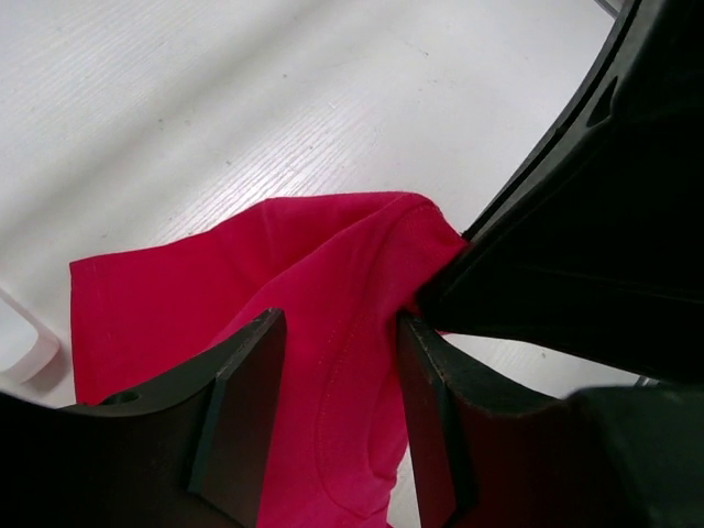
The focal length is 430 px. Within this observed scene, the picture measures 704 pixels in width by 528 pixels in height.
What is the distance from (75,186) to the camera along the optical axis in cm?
29.7

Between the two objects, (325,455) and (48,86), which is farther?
(48,86)

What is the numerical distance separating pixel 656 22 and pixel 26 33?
40.4 centimetres

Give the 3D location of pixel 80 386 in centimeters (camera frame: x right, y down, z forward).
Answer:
(-17.4, 7.4, 27.1)

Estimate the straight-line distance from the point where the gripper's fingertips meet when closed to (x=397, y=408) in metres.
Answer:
0.042

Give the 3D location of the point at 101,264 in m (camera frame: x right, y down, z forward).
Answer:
(-0.172, -0.004, 0.289)

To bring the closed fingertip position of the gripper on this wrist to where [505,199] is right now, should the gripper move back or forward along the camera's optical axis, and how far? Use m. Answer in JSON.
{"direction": "back", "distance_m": 0.044}

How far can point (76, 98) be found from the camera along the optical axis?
1.014 ft

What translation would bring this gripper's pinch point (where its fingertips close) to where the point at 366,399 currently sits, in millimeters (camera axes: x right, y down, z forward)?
(10, 30, 4)

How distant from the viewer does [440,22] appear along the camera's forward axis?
0.379 meters

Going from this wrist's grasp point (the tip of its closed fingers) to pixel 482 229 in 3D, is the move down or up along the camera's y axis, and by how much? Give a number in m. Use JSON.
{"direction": "up", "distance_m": 0.027}

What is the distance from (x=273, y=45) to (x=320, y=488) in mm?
326

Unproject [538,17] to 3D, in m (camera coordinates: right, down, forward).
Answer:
(0.172, -0.237, 0.399)

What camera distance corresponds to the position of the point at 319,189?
0.327 meters

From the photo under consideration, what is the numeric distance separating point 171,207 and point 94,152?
0.067 metres

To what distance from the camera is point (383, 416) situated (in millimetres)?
159

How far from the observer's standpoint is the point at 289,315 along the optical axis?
5.95 inches

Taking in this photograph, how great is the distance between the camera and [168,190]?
307 mm

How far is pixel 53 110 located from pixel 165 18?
0.364 ft

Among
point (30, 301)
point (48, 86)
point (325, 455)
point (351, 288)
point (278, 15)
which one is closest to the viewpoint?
point (351, 288)

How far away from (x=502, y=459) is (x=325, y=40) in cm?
37.4

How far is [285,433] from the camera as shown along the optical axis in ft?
0.510

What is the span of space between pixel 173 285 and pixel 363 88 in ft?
0.704

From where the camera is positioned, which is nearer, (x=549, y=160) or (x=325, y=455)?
(x=549, y=160)

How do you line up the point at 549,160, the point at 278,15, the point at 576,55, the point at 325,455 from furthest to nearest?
the point at 576,55 → the point at 278,15 → the point at 325,455 → the point at 549,160

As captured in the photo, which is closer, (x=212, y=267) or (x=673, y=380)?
(x=673, y=380)

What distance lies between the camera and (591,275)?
0.095 m
